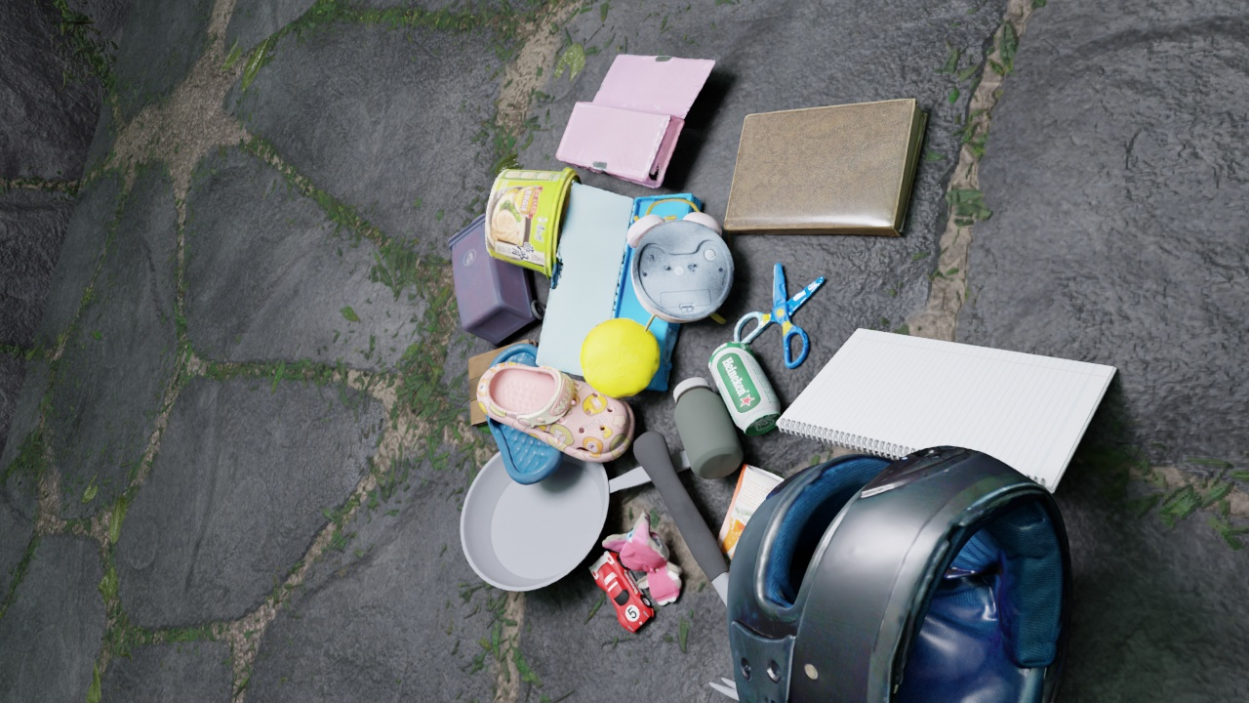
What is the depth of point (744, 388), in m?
0.955
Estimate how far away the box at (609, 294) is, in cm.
111.3
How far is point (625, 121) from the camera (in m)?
1.151
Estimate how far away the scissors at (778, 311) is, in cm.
100.5
